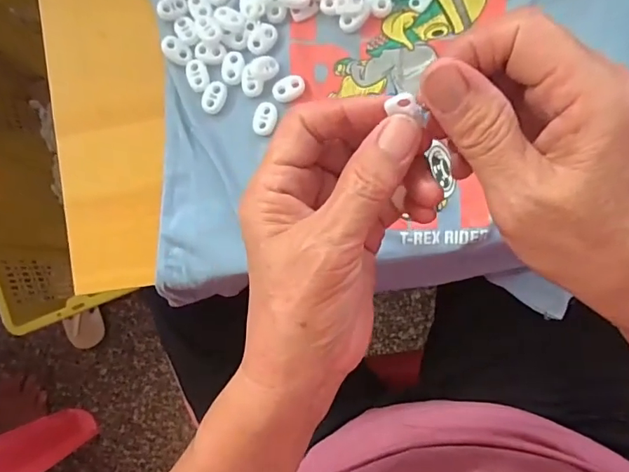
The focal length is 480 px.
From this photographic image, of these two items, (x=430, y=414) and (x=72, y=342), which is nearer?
(x=430, y=414)

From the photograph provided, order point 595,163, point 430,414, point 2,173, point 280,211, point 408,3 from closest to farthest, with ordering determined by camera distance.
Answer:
point 595,163 → point 280,211 → point 408,3 → point 430,414 → point 2,173

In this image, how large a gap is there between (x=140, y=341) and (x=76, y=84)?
0.637 metres

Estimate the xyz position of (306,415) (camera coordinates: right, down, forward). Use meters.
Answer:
(-0.004, 0.085, 0.220)

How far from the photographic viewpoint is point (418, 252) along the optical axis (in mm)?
324

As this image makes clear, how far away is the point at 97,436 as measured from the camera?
2.868ft

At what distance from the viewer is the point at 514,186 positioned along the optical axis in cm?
18.2

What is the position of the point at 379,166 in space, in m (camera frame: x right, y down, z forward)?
(0.026, -0.028, 0.195)

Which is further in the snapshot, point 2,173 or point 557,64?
point 2,173

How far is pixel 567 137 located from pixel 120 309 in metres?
0.850

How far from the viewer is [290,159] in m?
0.211

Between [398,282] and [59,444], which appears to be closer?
[398,282]

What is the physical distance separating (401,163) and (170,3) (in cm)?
23.7

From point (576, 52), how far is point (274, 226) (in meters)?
0.126

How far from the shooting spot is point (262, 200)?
20.8cm

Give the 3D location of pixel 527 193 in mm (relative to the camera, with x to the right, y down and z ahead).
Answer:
(78, -15, 180)

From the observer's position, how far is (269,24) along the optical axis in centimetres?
33.5

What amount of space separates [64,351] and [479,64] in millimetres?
923

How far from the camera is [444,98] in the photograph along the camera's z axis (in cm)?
18.7

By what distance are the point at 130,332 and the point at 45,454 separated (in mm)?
245

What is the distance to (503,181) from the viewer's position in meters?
0.185

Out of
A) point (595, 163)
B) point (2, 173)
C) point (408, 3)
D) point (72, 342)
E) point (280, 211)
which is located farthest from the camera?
point (72, 342)

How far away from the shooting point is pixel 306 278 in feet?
0.619
